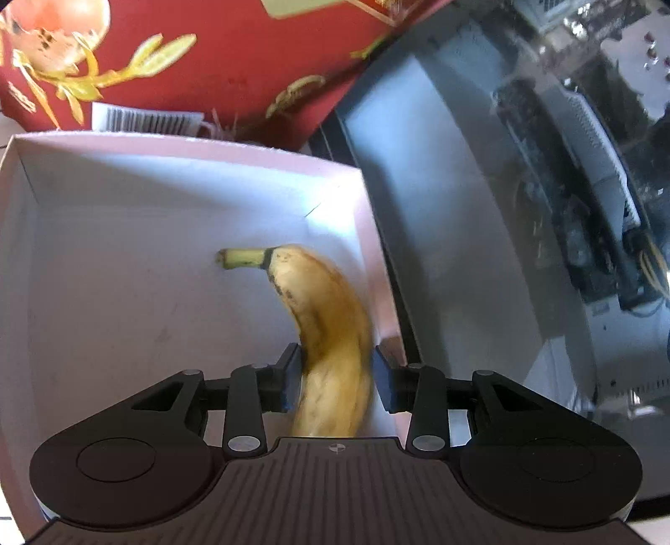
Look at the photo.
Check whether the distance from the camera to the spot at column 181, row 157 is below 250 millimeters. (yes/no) Yes.
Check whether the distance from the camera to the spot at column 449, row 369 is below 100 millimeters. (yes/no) No.
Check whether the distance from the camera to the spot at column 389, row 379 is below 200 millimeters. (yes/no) Yes.
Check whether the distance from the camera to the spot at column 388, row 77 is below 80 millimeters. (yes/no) No.
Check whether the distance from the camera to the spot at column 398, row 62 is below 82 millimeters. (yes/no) No.
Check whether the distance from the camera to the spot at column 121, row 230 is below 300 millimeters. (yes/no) Yes.
